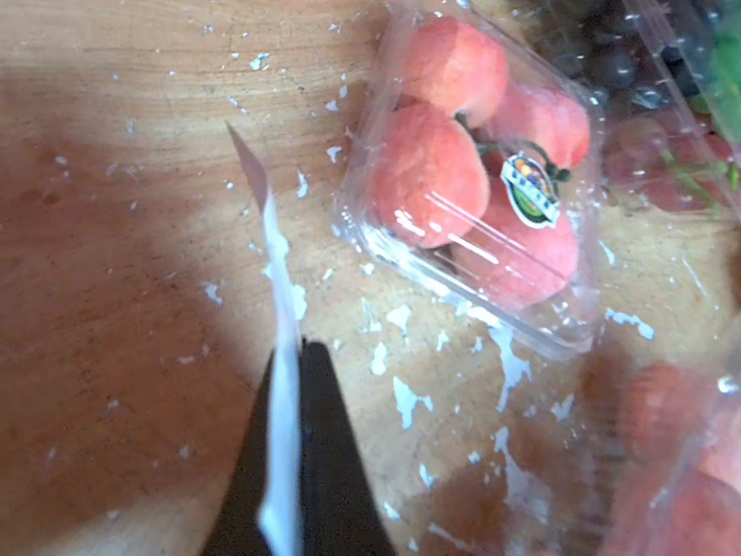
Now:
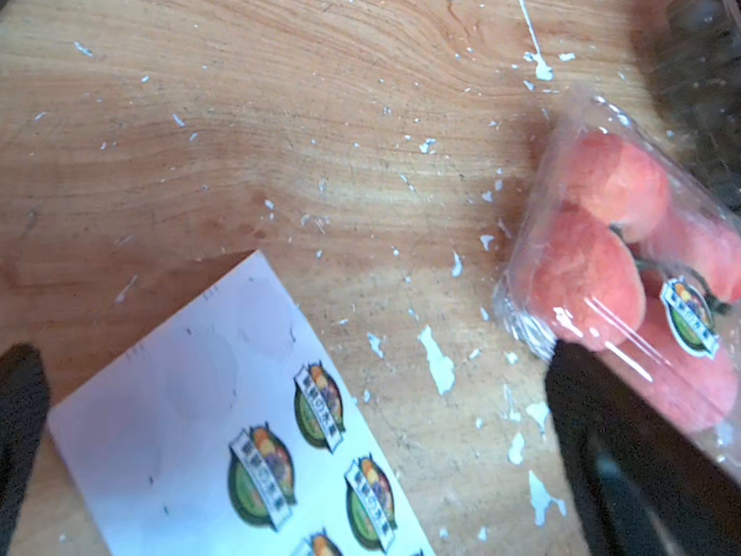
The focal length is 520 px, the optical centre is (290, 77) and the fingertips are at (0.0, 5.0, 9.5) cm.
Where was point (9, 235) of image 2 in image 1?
out of view
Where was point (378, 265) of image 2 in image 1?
[209, 203]
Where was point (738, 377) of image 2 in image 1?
[579, 238]
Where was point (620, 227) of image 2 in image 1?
[464, 113]
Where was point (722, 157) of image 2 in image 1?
[561, 27]
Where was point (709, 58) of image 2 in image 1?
out of view
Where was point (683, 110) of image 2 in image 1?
out of view
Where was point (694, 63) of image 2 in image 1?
out of view
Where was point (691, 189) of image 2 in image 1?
[530, 63]
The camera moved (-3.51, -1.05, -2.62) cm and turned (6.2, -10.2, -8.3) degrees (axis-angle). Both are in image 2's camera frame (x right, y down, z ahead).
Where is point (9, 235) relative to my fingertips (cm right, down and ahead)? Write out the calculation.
Match in image 1: out of view, so can't triangulate
Depth ≈ 15.1 cm
Right of the camera ≈ -8.2 cm
Down from the camera ≈ 4.3 cm
Offset = (right, down, depth) − fingertips = (-8.2, 4.3, 15.1) − (0.0, 5.0, 9.5) = (-8.2, -0.7, 5.6) cm
Between the fingers? no
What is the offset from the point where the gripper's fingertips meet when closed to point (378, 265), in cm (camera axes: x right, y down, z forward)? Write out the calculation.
Match in image 1: (209, 203)
Lens distortion: small
Without the rotation = (209, 203) rotated by (-6.2, 10.2, 8.3) degrees = (279, 255)
Shift in x = 279 − 378 = -99 px
Pixels from centre = 279 − 290 = -11 px
Depth = (focal length × move right − pixels from centre × move ahead) ÷ shift = (520 × (-3.51) − (-11) × (-2.62)) ÷ (-99) = (-1825.2 − 28.82) ÷ (-99) = -1854.02 ÷ (-99) = 18.7 cm
Right of the camera ≈ 3.2 cm
Down from the camera ≈ 6.4 cm
Offset = (right, down, depth) − fingertips = (3.2, 6.4, 18.7) − (0.0, 5.0, 9.5) = (3.2, 1.4, 9.2) cm
Between the fingers? no
